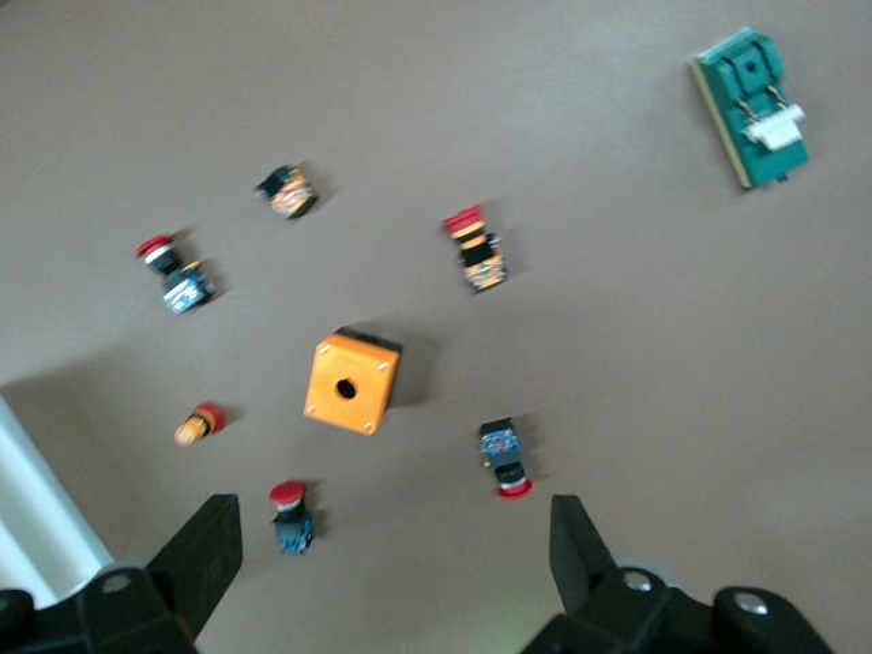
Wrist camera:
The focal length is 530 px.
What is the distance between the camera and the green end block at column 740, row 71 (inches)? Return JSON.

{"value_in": 15.8}

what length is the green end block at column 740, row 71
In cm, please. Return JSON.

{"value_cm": 12.3}

